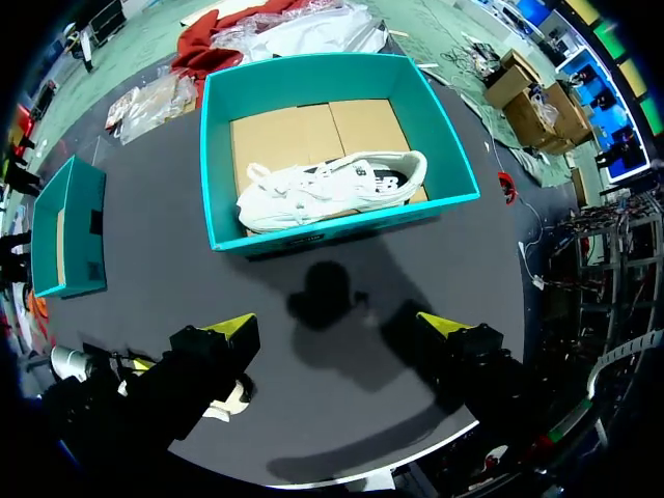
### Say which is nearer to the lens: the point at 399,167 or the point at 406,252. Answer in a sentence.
The point at 399,167 is closer.

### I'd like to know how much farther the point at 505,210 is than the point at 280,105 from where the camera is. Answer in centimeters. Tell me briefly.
7.2 centimeters more distance.

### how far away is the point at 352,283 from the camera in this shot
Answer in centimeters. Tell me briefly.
Approximately 37.3 centimeters.

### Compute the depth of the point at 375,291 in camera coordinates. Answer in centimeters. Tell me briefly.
Roughly 37.6 centimeters.

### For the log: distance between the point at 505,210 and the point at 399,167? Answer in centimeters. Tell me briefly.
Roughly 36.2 centimeters in a straight line.

